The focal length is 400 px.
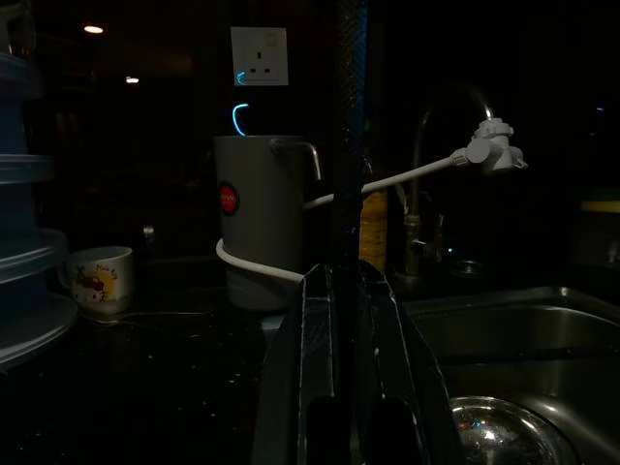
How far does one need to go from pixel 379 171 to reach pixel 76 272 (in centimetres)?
41.8

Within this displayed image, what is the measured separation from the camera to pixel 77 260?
0.509 metres

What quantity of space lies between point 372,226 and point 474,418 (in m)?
0.280

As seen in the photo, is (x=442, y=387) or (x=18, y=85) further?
(x=18, y=85)

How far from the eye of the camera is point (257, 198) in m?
0.502

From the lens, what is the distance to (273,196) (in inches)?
20.00

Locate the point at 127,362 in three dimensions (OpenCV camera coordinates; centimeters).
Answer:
(-19.2, 13.7, 40.8)

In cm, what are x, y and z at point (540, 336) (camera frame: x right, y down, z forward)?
(34.8, 16.3, 60.3)

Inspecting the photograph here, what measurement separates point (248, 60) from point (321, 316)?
21.94 inches

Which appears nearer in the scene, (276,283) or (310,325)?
(310,325)

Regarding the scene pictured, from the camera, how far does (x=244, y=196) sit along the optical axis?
1.642 ft

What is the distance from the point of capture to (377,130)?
0.583 m

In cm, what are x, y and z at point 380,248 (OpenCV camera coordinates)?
(9.7, 2.6, 57.1)

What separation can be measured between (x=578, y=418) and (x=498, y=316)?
6.99 inches

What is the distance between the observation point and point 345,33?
80mm

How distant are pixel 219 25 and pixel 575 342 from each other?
0.690 m

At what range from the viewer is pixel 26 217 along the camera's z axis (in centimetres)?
49.0

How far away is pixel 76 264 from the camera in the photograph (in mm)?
499

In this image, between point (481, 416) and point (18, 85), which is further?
point (481, 416)

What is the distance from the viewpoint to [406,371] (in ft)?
0.225

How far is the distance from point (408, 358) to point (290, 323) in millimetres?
24

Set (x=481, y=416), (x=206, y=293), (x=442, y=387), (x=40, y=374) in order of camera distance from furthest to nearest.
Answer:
(x=206, y=293)
(x=481, y=416)
(x=40, y=374)
(x=442, y=387)

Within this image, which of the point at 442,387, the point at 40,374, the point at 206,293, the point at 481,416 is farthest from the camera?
the point at 206,293
